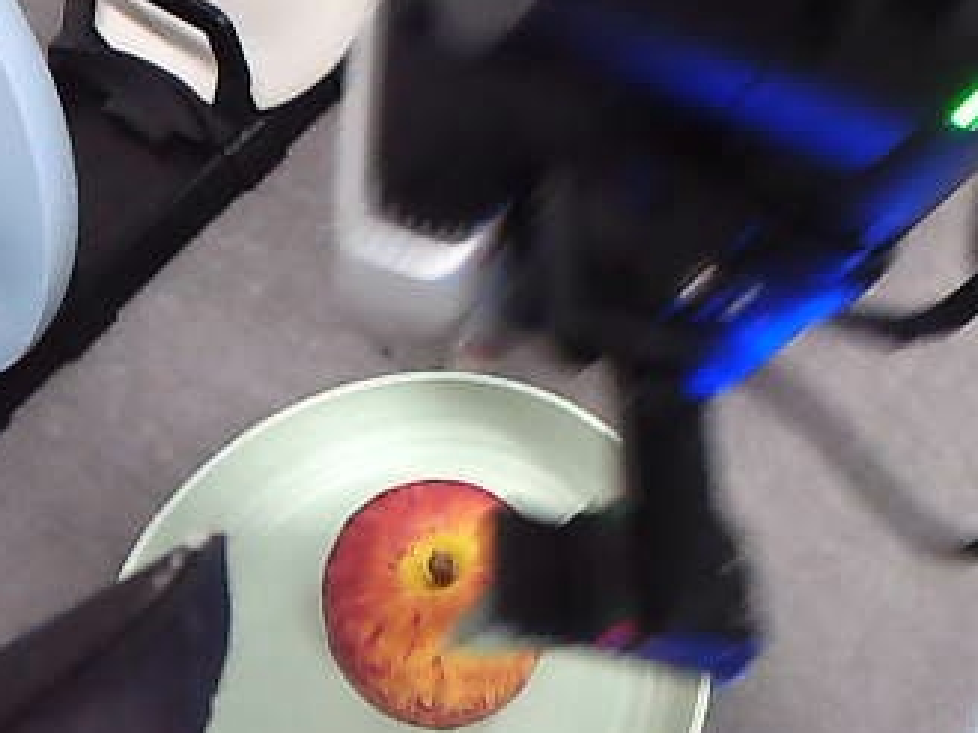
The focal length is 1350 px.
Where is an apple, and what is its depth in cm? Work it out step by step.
Location: (412, 552)
Endpoints: (396, 485), (449, 727)
Size in pixels = √((449 - 396)² + (727 - 485)²) = 248 px
Actual size ≈ 7.4 cm
Distance from the camera = focal length × actual size / size in pixels = 1350 × 7.4 / 248 = 40.3 cm
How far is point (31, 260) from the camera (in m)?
0.47
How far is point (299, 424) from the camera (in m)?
0.48
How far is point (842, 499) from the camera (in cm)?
48.5
